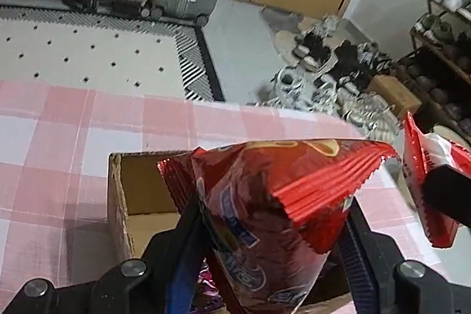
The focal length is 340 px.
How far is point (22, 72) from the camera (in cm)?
99.5
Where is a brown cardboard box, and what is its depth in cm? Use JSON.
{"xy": [403, 101], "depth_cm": 155.7}
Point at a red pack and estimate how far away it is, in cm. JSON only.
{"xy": [428, 151], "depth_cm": 14.9}
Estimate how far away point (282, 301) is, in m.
0.102
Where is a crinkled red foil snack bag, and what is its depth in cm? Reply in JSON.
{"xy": [275, 199], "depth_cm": 7.9}
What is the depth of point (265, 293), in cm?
9.9
